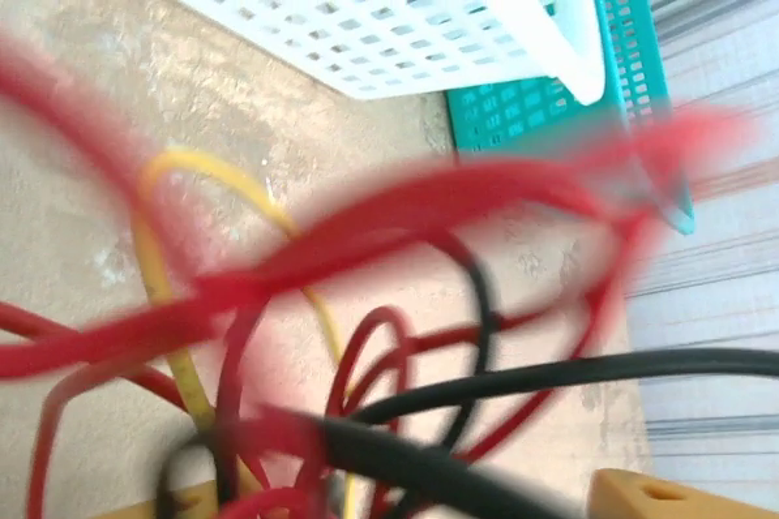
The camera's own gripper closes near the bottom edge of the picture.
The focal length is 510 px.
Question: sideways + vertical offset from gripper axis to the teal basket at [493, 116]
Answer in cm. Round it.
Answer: To line the gripper up with the teal basket at [493, 116] in its own frame, it should move 4 cm to the right and 4 cm up.

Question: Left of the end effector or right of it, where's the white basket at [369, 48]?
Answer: From what I can see, left.

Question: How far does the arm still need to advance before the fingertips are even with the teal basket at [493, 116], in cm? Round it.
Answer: 24 cm or so.

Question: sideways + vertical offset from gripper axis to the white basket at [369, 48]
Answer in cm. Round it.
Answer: To line the gripper up with the white basket at [369, 48] in its own frame, it should move 2 cm to the left and 8 cm up.

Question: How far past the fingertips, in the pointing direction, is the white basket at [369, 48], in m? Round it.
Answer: 0.13 m or so.

